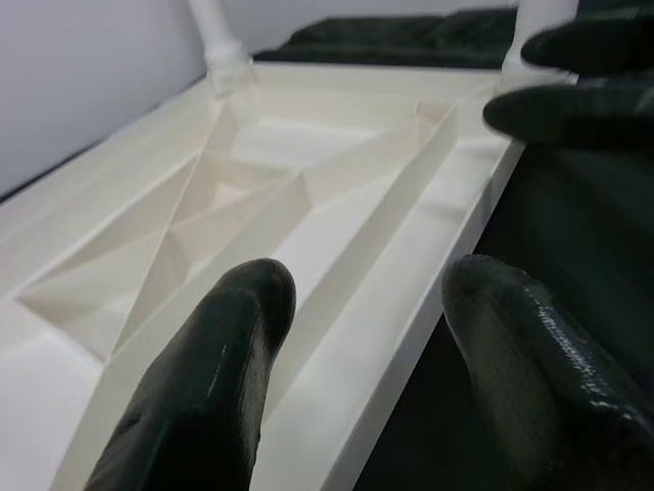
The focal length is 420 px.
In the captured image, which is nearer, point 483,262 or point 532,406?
point 532,406

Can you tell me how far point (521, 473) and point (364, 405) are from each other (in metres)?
0.074

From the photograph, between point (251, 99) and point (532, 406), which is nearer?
point (532, 406)

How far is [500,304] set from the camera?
2.90 inches

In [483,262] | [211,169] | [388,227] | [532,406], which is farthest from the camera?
[211,169]

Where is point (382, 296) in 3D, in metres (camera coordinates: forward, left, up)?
(0.206, -0.026, -0.025)

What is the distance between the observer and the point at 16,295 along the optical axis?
0.245 m

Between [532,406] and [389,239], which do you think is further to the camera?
[389,239]

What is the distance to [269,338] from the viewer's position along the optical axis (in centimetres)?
7.7

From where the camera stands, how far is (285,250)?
0.810ft

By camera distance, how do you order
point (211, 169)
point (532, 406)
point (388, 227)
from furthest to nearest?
point (211, 169) → point (388, 227) → point (532, 406)

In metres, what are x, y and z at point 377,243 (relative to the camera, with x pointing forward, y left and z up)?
(0.223, -0.025, 0.000)

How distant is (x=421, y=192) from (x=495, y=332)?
0.621 ft

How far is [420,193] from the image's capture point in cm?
25.4

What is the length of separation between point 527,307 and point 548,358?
11mm

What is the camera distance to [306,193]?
267 millimetres

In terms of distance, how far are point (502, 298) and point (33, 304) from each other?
25.9cm

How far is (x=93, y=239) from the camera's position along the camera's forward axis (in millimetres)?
292

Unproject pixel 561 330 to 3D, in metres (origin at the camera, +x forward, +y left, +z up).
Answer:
(0.065, -0.036, -0.013)

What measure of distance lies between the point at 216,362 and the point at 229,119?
37.7 centimetres

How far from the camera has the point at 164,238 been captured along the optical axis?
0.253m

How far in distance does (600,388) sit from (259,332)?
51mm

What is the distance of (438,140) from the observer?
0.869 feet
